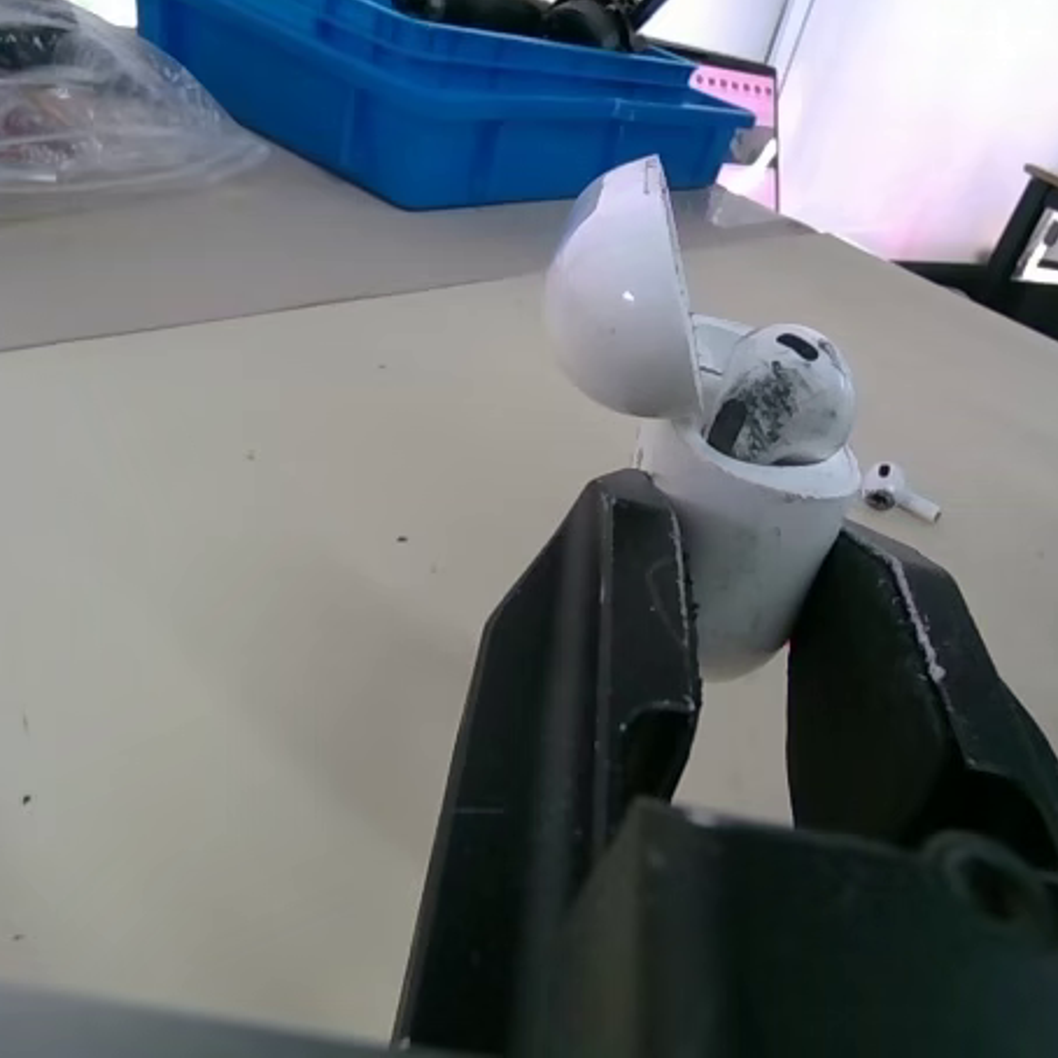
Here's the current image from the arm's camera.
(1) In image terms, which way, right or left, should the gripper shift to go from the earbud @ (784, 406) over to the lid @ (618, 322)?
Solution: left
(2) If the image's left-right axis were kept as is, which side of the earbud @ (784, 406) would the lid @ (618, 322) be on: left or right?
Solution: left
